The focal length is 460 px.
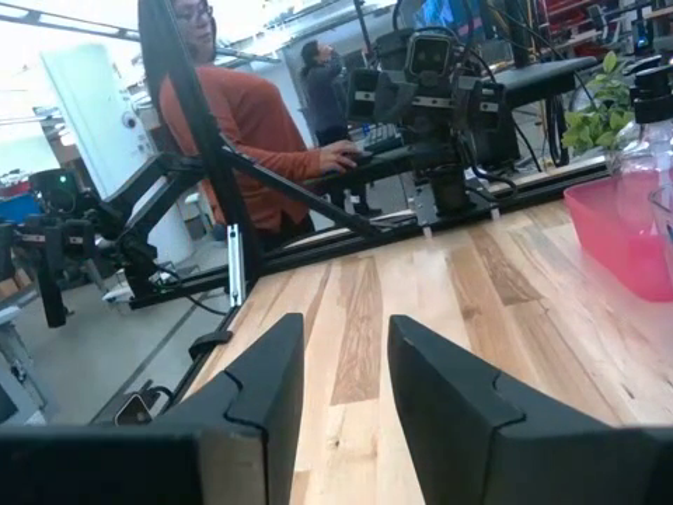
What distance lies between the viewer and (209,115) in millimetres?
739

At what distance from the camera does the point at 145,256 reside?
2.844ft

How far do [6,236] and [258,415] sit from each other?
84.0 centimetres

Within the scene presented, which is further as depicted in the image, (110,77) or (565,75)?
(110,77)

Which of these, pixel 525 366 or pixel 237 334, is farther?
pixel 237 334

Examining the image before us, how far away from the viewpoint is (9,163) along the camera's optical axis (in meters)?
3.62

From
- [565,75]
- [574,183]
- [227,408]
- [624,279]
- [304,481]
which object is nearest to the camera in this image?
[227,408]

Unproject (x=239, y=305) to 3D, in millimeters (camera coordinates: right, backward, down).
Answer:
(-134, -610, 72)

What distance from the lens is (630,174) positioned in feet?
1.36

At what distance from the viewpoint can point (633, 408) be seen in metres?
0.28

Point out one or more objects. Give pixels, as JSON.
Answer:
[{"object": "person", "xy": [248, 140]}]

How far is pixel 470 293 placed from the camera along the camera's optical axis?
46.9 cm

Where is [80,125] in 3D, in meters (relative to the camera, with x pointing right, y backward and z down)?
(-1.916, -3.231, -0.949)

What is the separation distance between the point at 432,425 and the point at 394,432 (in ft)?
0.88

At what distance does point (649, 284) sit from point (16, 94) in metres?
4.61

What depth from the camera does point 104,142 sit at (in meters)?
3.35

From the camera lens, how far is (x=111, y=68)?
336.3 cm

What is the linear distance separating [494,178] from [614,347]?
0.42 meters
